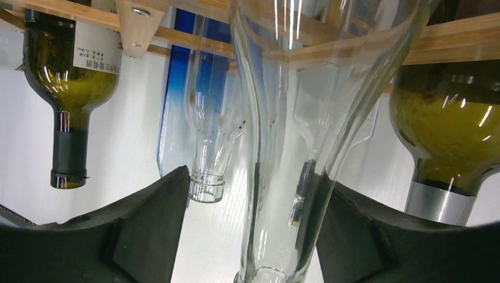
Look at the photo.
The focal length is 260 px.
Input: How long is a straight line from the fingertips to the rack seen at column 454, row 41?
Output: 4.3 inches.
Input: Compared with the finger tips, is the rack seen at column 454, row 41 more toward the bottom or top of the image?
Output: Top.
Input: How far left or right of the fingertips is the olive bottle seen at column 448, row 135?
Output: Right: 3.9 inches.
